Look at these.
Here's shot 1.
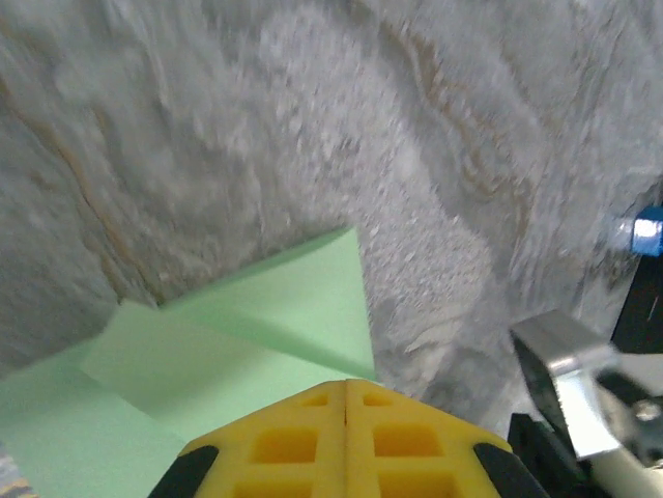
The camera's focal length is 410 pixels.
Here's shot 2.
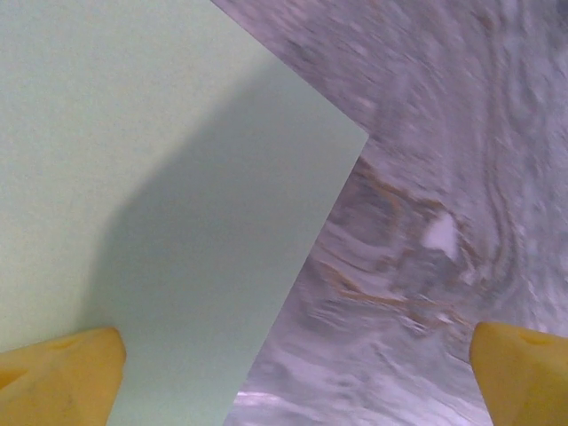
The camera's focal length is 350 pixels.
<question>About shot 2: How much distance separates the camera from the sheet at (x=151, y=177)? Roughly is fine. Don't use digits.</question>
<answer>nine centimetres</answer>
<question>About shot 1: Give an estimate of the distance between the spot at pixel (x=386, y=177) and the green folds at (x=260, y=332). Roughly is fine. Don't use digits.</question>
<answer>six centimetres</answer>
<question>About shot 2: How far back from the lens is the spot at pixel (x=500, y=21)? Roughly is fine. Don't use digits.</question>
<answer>fifteen centimetres</answer>
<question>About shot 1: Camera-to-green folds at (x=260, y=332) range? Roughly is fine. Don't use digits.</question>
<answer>eleven centimetres</answer>
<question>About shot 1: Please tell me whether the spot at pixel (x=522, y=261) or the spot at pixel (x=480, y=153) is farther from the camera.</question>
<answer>the spot at pixel (x=522, y=261)</answer>
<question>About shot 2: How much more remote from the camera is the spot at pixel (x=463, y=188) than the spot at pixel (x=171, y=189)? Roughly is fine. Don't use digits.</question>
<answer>six centimetres</answer>
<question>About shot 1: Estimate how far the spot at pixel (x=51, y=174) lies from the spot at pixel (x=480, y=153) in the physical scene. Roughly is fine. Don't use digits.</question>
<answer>fifteen centimetres</answer>
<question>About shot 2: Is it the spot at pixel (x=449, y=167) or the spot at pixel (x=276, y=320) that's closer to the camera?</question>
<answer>the spot at pixel (x=276, y=320)</answer>
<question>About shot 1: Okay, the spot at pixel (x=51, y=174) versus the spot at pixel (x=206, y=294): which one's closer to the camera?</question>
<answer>the spot at pixel (x=51, y=174)</answer>
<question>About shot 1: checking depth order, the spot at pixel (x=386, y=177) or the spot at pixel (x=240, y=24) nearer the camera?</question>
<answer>the spot at pixel (x=240, y=24)</answer>
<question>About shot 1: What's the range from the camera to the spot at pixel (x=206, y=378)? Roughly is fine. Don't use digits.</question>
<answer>ten centimetres</answer>
